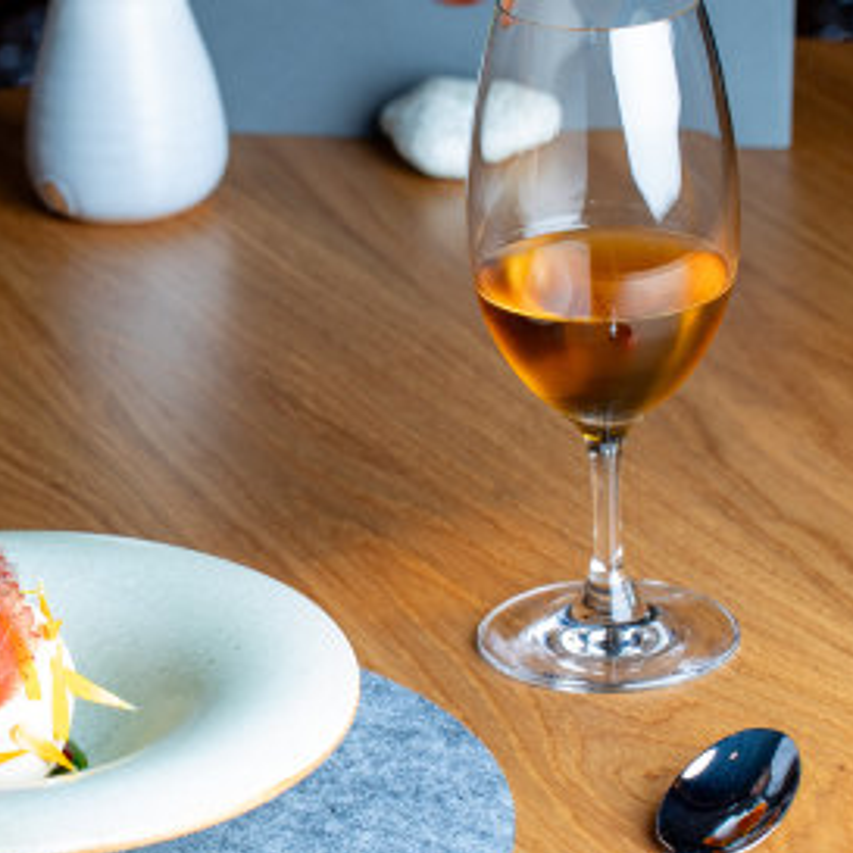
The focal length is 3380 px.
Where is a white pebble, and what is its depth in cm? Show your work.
Position in the image: (451, 123)
Opposite edges: (382, 129), (560, 114)
Apparent size = sqrt((560 - 382)^2 + (129 - 114)^2) = 179 px
True size ≈ 8.1 cm
Depth = focal length * true size / apparent size = 3380 * 8.1 / 179 = 152.9 cm
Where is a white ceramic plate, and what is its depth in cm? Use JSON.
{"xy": [120, 626], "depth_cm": 112.8}
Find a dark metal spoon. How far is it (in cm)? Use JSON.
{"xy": [698, 829], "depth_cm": 102.4}
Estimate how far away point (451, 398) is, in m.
1.333
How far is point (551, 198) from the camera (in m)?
1.085
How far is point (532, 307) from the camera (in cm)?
109.5
